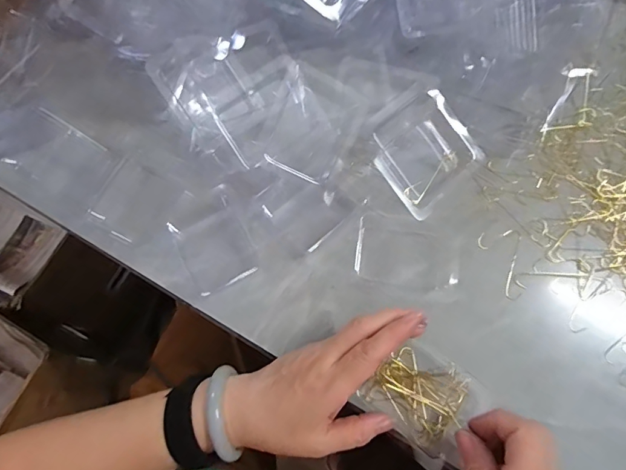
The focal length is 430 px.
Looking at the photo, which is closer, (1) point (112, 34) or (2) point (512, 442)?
(2) point (512, 442)

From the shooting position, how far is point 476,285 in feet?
1.189

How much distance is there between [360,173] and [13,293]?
0.653 meters

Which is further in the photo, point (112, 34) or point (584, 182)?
point (112, 34)

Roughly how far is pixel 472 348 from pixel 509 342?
0.033 metres

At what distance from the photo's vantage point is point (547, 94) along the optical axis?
42.5 centimetres

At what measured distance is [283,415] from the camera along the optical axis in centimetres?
28.2

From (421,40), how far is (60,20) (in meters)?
0.349

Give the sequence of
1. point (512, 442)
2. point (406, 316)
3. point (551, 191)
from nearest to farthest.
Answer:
point (512, 442) < point (406, 316) < point (551, 191)

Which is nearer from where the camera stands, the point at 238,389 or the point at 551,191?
the point at 238,389

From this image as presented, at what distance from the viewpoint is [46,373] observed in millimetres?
718

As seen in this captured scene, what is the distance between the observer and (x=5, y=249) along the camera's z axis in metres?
0.798

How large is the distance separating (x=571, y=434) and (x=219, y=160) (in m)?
0.368

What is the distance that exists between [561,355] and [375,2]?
1.182 ft

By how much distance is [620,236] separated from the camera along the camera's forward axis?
0.375 m

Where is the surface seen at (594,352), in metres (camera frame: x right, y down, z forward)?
(0.230, 0.096, 0.346)

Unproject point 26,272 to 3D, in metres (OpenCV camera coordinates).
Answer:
(-0.496, 0.067, 0.754)

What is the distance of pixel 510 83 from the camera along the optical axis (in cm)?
43.0

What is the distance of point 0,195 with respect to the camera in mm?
843

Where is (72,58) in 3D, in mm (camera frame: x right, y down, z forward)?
(-236, -173, 436)

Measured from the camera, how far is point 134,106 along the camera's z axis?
0.447 m

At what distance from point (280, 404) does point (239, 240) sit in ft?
0.507

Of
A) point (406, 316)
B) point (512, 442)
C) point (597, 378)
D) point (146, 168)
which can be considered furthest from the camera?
point (146, 168)
